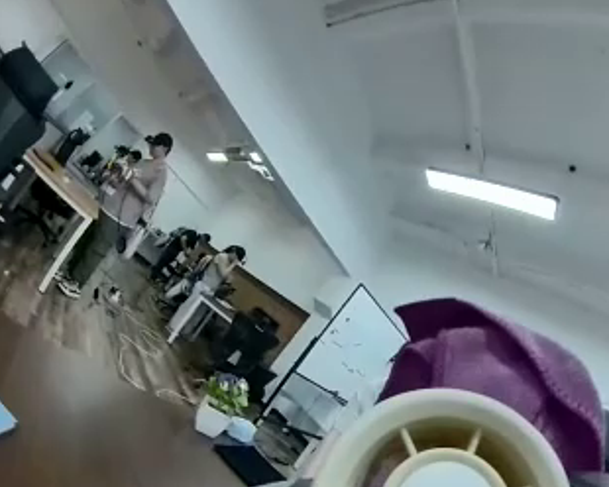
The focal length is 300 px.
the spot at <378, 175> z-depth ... 391 cm.
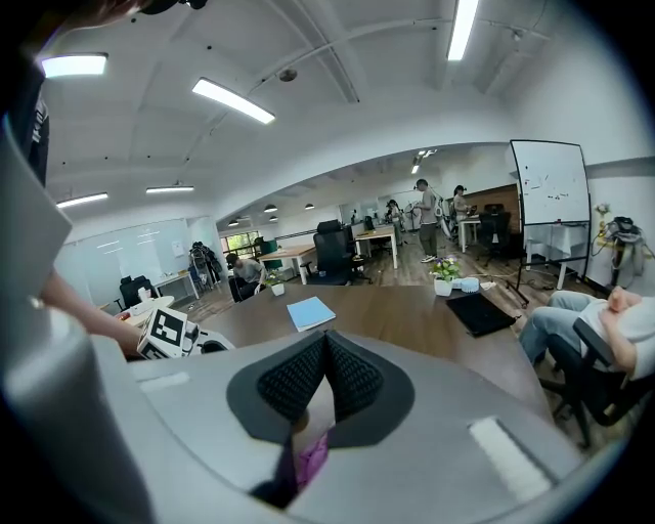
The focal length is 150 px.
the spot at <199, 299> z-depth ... 340 cm.
